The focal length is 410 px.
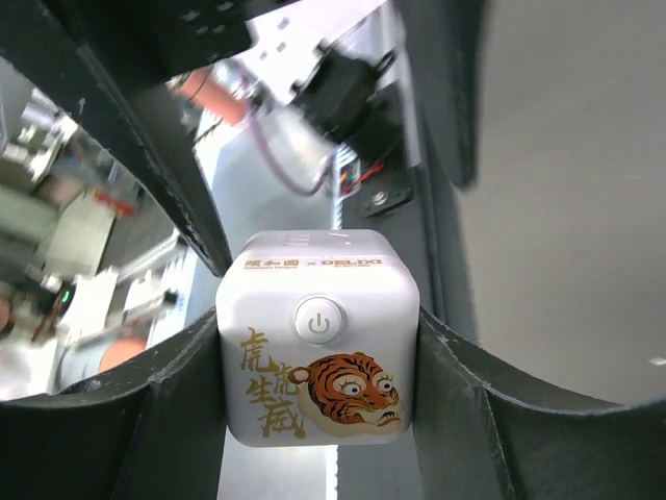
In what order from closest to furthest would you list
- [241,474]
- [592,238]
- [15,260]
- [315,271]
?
[315,271]
[592,238]
[241,474]
[15,260]

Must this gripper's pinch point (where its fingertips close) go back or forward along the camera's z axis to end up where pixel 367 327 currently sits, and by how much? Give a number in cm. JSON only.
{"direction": "back", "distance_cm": 4.1}

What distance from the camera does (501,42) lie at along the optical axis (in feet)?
1.52

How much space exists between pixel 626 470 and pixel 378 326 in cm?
7.0

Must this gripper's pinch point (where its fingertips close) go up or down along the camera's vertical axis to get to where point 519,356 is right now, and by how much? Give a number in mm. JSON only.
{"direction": "down", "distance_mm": 62}

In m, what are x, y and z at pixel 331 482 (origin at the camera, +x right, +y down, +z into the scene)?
(-0.001, 0.221, 0.390)

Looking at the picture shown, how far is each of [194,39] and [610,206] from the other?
0.32 m

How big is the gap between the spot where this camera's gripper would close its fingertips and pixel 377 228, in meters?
0.34

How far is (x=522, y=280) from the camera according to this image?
1.131ft

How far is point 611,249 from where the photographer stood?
1.007 ft

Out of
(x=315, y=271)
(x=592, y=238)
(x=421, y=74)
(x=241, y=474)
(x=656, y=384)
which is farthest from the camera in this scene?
(x=241, y=474)

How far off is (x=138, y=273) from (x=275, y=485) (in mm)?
608

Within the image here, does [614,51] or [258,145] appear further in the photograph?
[258,145]

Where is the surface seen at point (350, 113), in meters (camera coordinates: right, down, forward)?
(0.018, -0.149, 0.434)

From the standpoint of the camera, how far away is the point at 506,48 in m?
0.46

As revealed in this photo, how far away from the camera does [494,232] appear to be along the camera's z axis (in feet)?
1.24

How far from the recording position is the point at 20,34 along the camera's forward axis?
3.48 inches

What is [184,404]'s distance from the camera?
0.262ft

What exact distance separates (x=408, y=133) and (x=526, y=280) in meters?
0.24

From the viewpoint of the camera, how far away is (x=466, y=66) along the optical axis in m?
0.11

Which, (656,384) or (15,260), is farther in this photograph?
(15,260)

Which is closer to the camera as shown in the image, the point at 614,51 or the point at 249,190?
the point at 614,51

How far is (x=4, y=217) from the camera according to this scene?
394.4 cm

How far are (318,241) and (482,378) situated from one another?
74 millimetres

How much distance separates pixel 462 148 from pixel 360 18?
677 millimetres

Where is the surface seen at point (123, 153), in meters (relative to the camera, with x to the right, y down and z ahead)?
(-0.056, -0.027, 0.108)

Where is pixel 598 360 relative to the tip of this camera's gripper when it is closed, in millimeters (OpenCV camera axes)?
(192, 56, 137)
